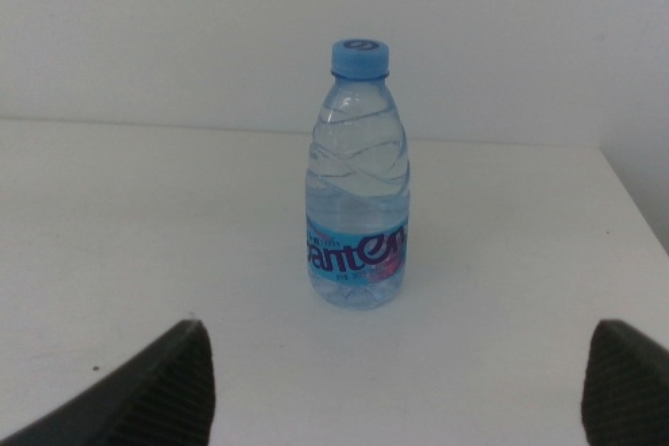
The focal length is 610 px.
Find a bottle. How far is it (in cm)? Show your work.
Position in the image: (357, 180)
Opposite edges: (357, 39), (357, 308)
Size in pixels = 308 - 39 = 269 px
Actual size ≈ 16.6 cm
Distance from the camera = focal length · actual size / size in pixels = 610 · 16.6 / 269 = 37.6 cm
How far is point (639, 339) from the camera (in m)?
0.105
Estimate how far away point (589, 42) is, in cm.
58.6
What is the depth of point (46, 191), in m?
0.506
